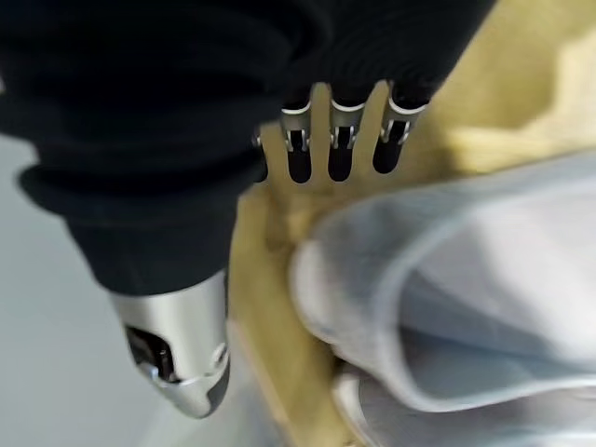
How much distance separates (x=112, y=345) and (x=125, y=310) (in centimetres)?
10.4

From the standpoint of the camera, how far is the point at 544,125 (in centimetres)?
14.5

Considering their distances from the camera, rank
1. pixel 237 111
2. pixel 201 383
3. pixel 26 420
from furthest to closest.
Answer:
pixel 26 420 → pixel 201 383 → pixel 237 111

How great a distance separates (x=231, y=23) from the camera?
1.60 inches

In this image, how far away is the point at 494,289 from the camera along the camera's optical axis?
6.32 inches

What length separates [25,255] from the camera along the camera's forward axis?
0.425ft

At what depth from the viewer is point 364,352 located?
17.2 cm

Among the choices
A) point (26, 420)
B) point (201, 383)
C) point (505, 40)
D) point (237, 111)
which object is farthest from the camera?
point (505, 40)

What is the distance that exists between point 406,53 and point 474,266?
0.471ft

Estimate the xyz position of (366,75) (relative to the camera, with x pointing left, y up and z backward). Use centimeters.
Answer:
(-1.7, 3.5, -6.3)

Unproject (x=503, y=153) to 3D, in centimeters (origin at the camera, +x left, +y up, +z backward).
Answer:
(-11.7, 4.5, -15.7)

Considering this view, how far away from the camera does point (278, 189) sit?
0.211 metres

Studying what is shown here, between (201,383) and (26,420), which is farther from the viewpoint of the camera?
(26,420)

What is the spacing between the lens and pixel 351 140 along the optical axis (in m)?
0.142

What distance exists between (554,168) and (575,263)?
0.049 metres

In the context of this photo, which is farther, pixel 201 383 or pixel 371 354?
pixel 371 354

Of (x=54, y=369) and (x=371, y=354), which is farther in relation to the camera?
(x=371, y=354)

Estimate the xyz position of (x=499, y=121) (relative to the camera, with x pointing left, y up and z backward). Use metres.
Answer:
(-0.110, 0.060, -0.151)

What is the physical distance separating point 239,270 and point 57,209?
14.0cm

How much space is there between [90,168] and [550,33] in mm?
204

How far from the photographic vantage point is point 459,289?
6.66 inches

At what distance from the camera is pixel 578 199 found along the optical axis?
0.140m
